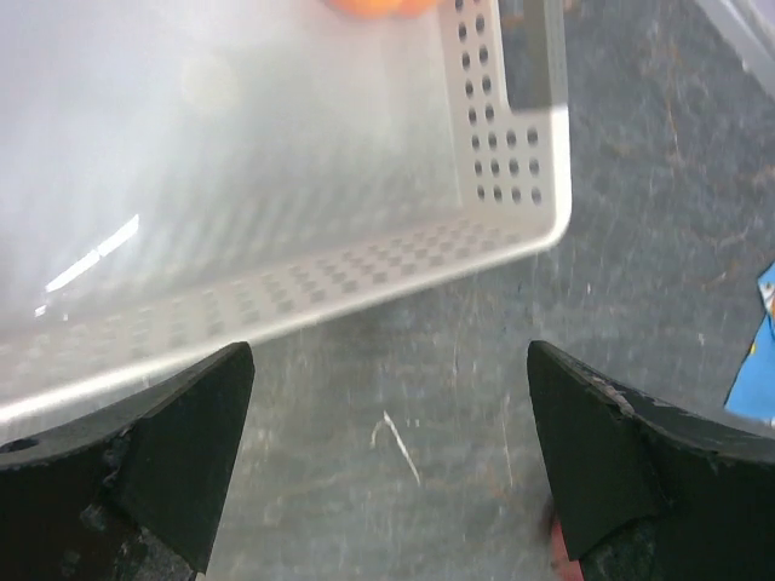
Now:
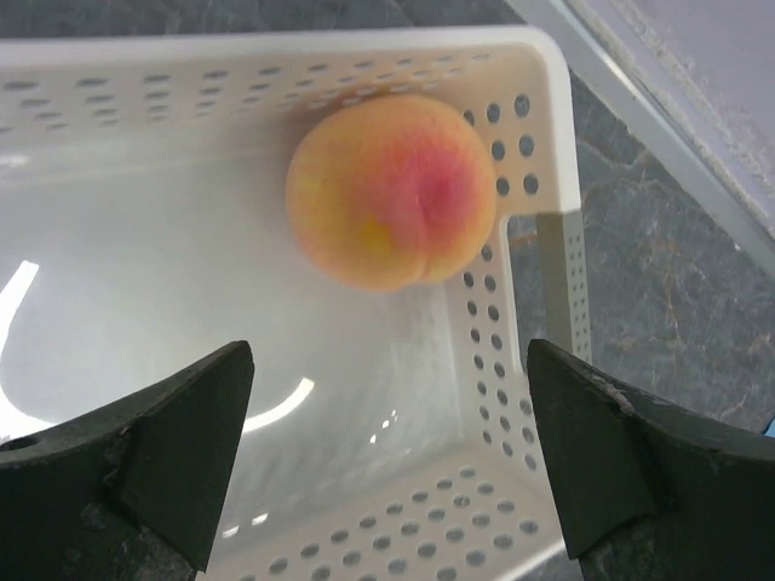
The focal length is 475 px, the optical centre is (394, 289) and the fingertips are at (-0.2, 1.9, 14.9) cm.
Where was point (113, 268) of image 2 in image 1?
out of view
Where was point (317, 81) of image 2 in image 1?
out of view
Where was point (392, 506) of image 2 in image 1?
[397, 239]
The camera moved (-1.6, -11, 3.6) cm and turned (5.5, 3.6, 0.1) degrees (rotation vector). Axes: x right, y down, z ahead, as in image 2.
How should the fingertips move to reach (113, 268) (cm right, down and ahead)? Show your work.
In image 1: out of view, so can't triangulate
Depth by eye ≈ 17.9 cm
Right of the camera ≈ -10.8 cm
Down from the camera ≈ -0.8 cm
From the fingertips = (right, down, depth) - fingertips = (-10.8, -0.8, 17.9) - (-0.2, 1.9, 14.9) = (-10.6, -2.7, 3.0) cm
Is that point where the fingertips would close? no
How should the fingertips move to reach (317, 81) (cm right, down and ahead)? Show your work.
In image 1: out of view, so can't triangulate
Depth by eye ≈ 15.6 cm
Right of the camera = (x - centre x) * depth / focal length = (317 - 394) * 15.6 / 475 = -2.5 cm
Down from the camera = (y - centre y) * depth / focal length = (81 - 289) * 15.6 / 475 = -6.8 cm
From the fingertips = (right, down, depth) - fingertips = (-2.5, -6.8, 15.6) - (-0.2, 1.9, 14.9) = (-2.3, -8.7, 0.7) cm
Is that point where the fingertips would close? no
